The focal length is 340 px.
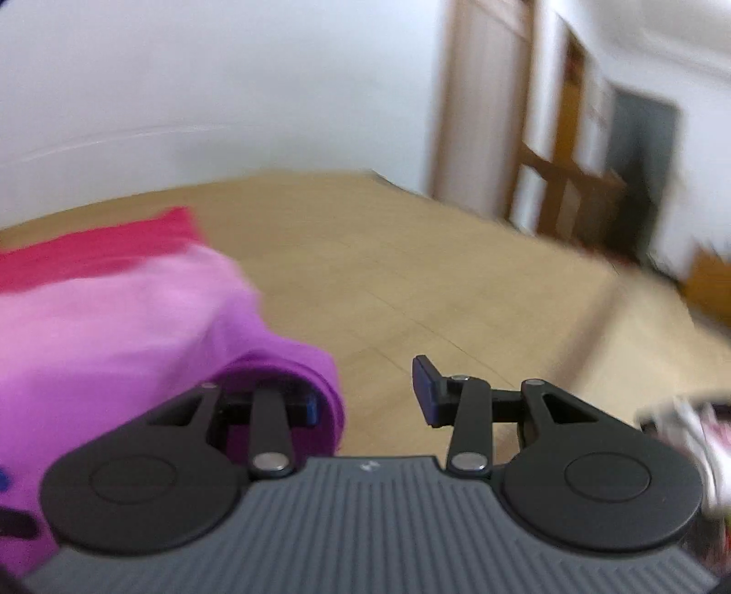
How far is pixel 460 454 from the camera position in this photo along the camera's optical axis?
0.064 meters

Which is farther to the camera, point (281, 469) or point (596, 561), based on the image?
point (281, 469)

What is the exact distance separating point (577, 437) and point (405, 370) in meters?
0.199

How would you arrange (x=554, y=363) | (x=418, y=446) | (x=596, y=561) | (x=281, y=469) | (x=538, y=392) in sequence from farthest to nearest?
(x=554, y=363) > (x=418, y=446) > (x=538, y=392) > (x=281, y=469) > (x=596, y=561)

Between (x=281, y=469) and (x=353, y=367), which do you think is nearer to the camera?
(x=281, y=469)

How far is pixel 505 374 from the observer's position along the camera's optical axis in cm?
26.4

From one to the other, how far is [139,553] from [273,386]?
66mm

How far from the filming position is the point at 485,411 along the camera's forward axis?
0.085 metres

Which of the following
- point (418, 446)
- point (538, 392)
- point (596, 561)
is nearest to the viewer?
point (596, 561)

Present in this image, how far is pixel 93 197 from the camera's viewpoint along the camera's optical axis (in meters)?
0.539

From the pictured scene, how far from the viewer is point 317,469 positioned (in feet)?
0.194

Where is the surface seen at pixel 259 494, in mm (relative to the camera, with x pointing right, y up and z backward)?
(-20, -31, -51)

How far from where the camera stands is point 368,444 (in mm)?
189

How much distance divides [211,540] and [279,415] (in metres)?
0.042

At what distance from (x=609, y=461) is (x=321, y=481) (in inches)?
2.27

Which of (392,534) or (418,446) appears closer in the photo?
(392,534)

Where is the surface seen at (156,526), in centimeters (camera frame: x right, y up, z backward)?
(-3.5, -3.4, -3.9)

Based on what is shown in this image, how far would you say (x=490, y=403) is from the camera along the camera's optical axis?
3.58 inches

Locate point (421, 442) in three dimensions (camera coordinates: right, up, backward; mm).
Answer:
(29, -76, -193)

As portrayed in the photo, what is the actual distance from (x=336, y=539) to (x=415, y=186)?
126.9 centimetres

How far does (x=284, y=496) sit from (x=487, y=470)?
0.124 ft

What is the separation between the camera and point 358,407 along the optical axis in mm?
218

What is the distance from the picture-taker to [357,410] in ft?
0.703
